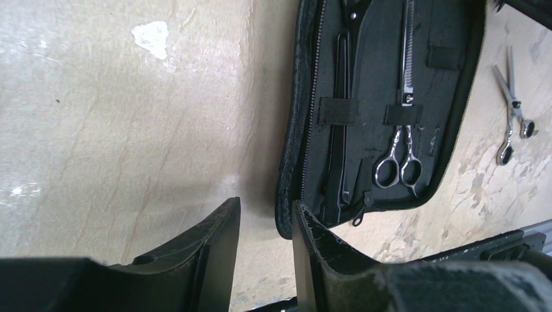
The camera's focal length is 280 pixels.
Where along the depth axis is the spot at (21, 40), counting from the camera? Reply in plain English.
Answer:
The range from the camera to the spot at (21, 40) is 11.4cm.
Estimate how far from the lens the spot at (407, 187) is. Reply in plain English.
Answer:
The z-distance from the camera to the spot at (407, 187) is 25.4cm.
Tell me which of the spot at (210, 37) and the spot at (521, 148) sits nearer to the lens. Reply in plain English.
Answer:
Checking the spot at (210, 37) against the spot at (521, 148), the one with less depth is the spot at (210, 37).
